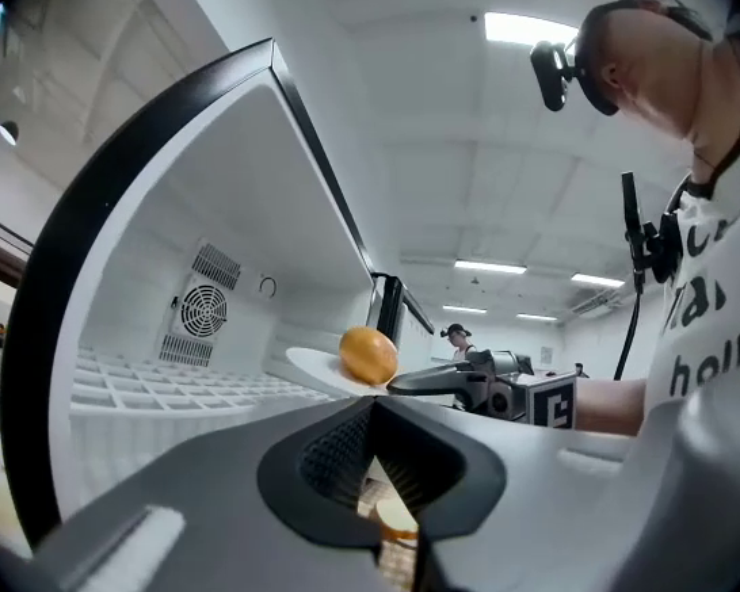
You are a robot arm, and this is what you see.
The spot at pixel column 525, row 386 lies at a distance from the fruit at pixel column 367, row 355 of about 157mm.
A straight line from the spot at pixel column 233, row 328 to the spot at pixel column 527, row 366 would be 484mm long.
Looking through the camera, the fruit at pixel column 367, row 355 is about 215mm away.
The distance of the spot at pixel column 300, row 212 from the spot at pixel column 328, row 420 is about 248mm.
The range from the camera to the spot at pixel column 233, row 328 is 340mm.
